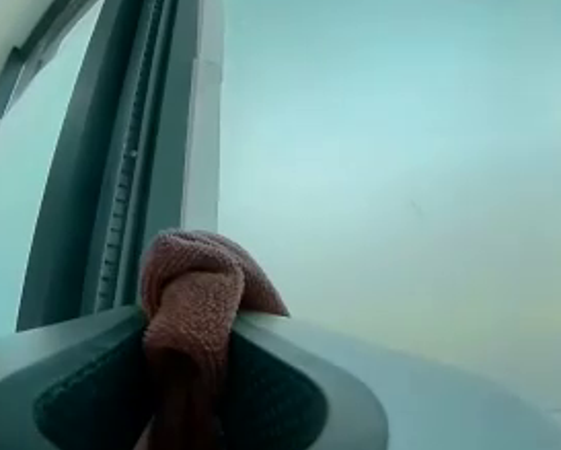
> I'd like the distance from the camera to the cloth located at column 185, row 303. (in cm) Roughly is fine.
9 centimetres.
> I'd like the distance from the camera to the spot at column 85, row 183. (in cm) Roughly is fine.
24 centimetres.
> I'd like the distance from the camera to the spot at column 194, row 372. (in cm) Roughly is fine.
9 centimetres.
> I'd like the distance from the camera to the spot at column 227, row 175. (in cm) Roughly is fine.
28 centimetres.
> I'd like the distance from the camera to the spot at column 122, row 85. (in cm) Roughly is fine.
28 centimetres.
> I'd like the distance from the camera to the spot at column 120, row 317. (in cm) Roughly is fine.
9 centimetres.
